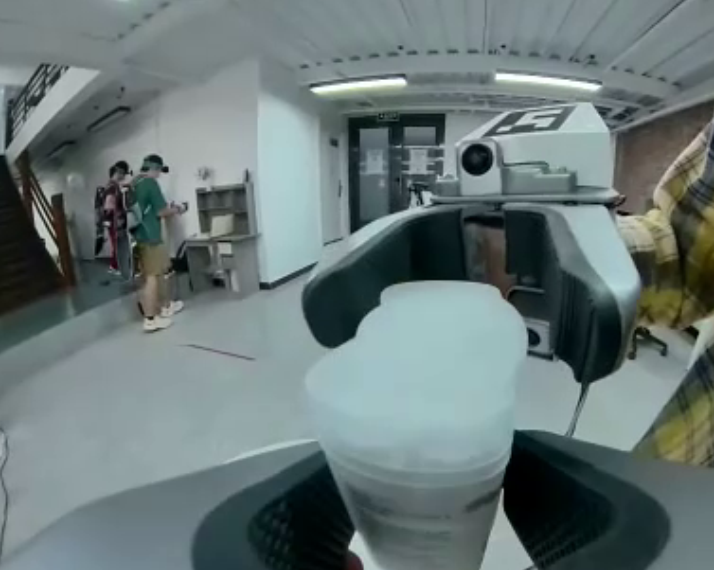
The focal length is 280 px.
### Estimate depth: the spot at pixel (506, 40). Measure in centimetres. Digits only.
218.3

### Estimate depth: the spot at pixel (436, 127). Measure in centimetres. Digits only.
457.3

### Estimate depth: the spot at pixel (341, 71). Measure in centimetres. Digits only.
317.9

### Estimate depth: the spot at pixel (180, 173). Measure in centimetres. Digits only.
347.3

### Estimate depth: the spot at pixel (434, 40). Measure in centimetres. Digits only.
247.9

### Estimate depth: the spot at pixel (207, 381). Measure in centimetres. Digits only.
180.6

